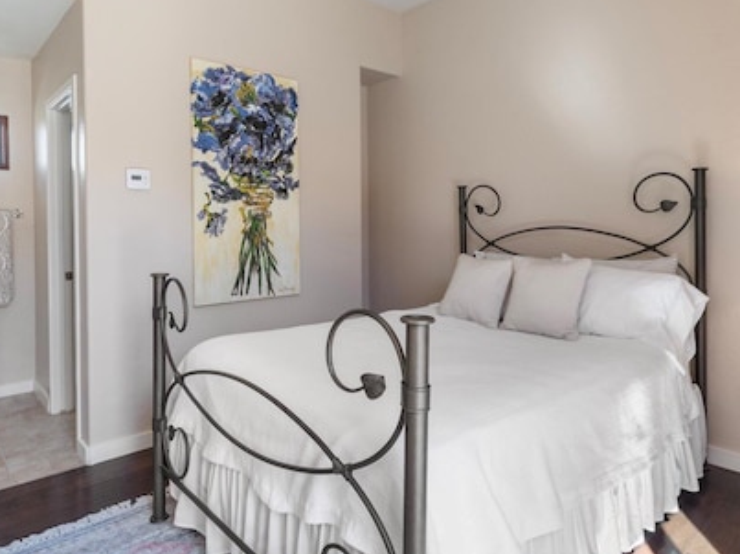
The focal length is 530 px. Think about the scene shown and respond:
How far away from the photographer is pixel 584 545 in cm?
169

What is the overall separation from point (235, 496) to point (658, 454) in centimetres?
153

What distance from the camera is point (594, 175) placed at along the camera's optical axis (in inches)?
113

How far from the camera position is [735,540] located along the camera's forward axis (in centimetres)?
195

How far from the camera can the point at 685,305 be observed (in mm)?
2306

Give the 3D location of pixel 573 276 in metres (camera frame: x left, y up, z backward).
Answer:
(-0.96, 0.01, -2.45)

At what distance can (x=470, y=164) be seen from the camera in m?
3.54

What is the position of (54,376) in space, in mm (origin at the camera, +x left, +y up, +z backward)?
(1992, -619, -3459)

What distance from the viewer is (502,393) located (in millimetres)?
1604

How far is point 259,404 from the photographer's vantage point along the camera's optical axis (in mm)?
1718

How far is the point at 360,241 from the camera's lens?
3833 mm

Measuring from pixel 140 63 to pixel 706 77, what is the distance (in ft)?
9.28

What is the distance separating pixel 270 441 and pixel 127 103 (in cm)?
200

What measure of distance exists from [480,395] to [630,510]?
82 cm

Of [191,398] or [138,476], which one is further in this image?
[138,476]

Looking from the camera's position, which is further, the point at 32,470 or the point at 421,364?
the point at 32,470

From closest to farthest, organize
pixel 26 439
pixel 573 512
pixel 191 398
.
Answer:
pixel 573 512, pixel 191 398, pixel 26 439

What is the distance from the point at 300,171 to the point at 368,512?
2.51 m

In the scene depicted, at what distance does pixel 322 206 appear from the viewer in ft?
11.7

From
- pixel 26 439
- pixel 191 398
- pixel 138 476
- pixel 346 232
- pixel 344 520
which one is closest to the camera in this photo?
pixel 344 520

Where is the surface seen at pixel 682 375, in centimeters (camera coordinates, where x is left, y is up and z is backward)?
(-132, -41, -221)

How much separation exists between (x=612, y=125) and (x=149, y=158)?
2.50 meters

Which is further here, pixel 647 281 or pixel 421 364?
pixel 647 281
